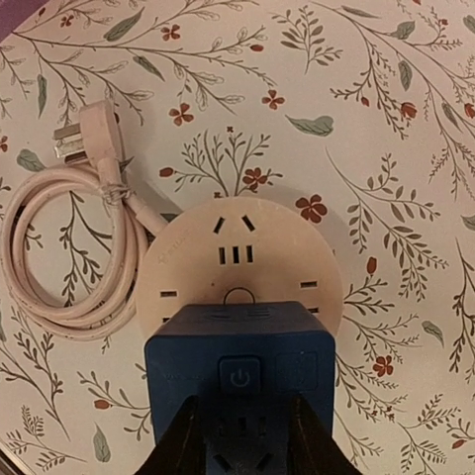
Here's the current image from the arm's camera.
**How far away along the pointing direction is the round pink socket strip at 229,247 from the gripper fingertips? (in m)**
0.077 m

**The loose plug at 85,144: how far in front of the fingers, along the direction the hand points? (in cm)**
9.8 cm

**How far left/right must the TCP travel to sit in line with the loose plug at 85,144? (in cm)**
7.9 cm left

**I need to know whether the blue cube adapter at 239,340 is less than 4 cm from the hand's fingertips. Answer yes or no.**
yes

